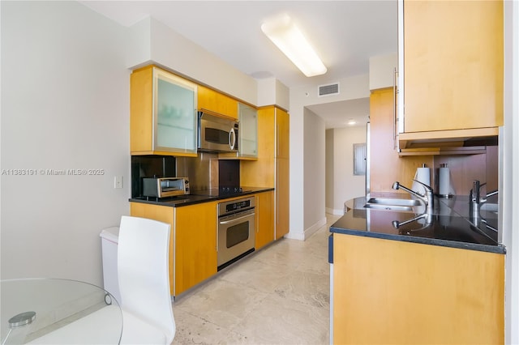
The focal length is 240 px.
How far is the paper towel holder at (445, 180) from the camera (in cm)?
262.5
